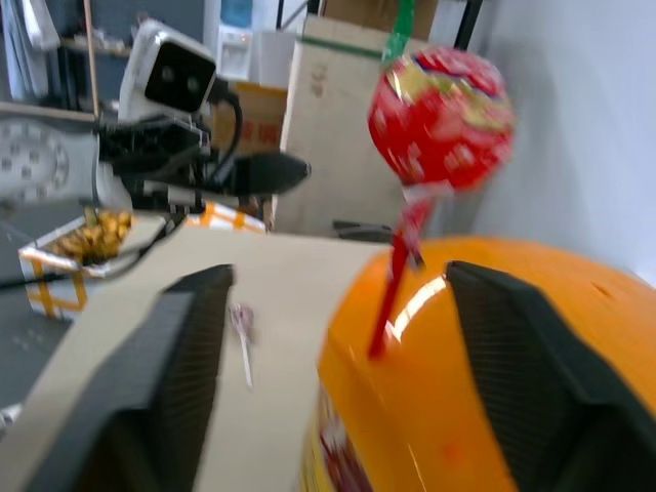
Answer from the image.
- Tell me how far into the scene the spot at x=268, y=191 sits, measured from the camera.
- It's roughly 25.3 cm from the lens.
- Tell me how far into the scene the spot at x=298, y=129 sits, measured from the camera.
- It's roughly 97.1 cm from the lens.
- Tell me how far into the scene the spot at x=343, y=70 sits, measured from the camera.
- It's roughly 91.7 cm from the lens.
